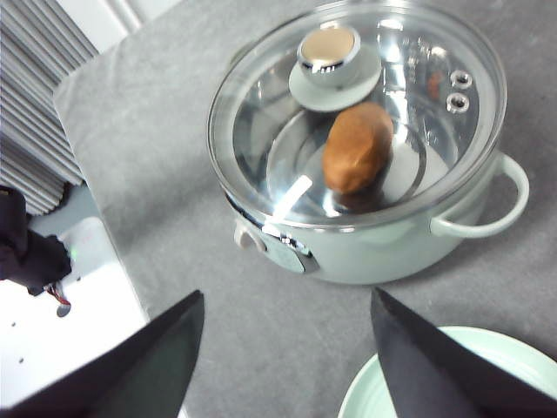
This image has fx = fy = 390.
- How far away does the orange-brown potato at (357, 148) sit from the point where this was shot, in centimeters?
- Around 34.3 cm
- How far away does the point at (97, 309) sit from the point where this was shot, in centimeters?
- Around 45.7 cm
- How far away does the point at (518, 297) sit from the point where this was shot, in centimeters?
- Around 34.7 cm
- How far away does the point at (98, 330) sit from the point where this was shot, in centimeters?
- Around 44.4 cm
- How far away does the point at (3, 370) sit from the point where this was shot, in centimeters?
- Around 45.3 cm
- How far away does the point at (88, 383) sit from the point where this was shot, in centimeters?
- Around 7.4 cm
